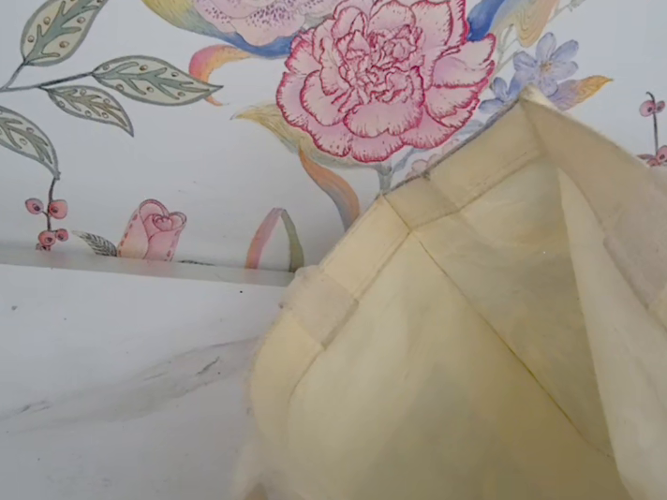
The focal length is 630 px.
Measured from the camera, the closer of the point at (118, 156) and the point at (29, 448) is the point at (29, 448).
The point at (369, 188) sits 50.7 cm from the camera.
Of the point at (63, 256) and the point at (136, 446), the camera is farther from the point at (63, 256).
